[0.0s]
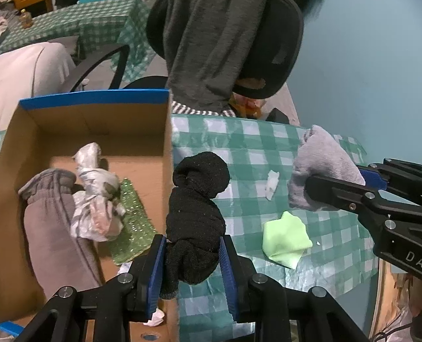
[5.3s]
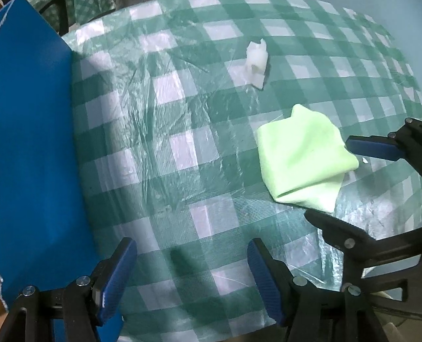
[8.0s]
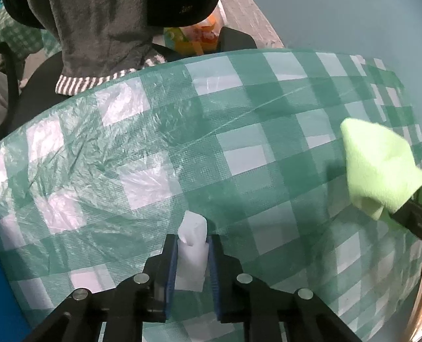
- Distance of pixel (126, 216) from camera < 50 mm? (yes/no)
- No.
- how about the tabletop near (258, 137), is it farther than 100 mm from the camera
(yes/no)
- Yes.
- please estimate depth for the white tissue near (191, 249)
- In this image, the depth of the white tissue near (191, 249) is roughly 114 mm.
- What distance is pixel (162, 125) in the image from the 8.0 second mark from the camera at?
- From where the picture was taken, pixel (162, 125) in the image from the 8.0 second mark is about 132 mm away.
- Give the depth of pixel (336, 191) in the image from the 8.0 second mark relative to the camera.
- In camera coordinates, pixel (336, 191) in the image from the 8.0 second mark has a depth of 150 mm.
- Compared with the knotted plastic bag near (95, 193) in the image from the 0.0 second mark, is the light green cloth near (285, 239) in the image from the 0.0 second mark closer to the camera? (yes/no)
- No.
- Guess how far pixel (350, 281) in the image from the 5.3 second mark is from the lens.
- Pixel (350, 281) in the image from the 5.3 second mark appears at a camera distance of 81 mm.
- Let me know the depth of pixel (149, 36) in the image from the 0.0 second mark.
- Relative to the camera, pixel (149, 36) in the image from the 0.0 second mark sits at a depth of 516 mm.
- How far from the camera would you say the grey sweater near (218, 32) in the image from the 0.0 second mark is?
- Along the camera's viewing axis, the grey sweater near (218, 32) in the image from the 0.0 second mark is 482 mm out.
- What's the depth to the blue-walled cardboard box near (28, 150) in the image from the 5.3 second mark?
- In camera coordinates, the blue-walled cardboard box near (28, 150) in the image from the 5.3 second mark has a depth of 86 mm.
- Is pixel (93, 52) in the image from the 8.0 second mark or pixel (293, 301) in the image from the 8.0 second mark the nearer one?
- In the depth comparison of pixel (93, 52) in the image from the 8.0 second mark and pixel (293, 301) in the image from the 8.0 second mark, the closer one is pixel (293, 301) in the image from the 8.0 second mark.
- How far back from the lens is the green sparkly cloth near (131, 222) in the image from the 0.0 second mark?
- From where the picture was taken, the green sparkly cloth near (131, 222) in the image from the 0.0 second mark is about 255 mm away.
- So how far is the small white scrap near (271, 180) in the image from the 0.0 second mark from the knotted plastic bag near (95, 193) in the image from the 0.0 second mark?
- The straight-line distance between the small white scrap near (271, 180) in the image from the 0.0 second mark and the knotted plastic bag near (95, 193) in the image from the 0.0 second mark is 280 mm.
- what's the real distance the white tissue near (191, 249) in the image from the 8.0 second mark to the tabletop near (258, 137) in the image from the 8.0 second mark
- Between the white tissue near (191, 249) in the image from the 8.0 second mark and the tabletop near (258, 137) in the image from the 8.0 second mark, the distance is 89 mm.
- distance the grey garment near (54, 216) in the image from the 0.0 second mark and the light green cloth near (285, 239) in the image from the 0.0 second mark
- The 3D distance between the grey garment near (54, 216) in the image from the 0.0 second mark and the light green cloth near (285, 239) in the image from the 0.0 second mark comes to 346 mm.
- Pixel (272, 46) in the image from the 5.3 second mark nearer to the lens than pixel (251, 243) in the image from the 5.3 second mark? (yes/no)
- No.
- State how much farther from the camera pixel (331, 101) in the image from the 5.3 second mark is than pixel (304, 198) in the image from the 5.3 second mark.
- From the viewpoint, pixel (331, 101) in the image from the 5.3 second mark is farther than pixel (304, 198) in the image from the 5.3 second mark by approximately 35 mm.
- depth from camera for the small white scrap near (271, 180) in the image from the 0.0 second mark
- Looking through the camera, the small white scrap near (271, 180) in the image from the 0.0 second mark is about 343 mm away.
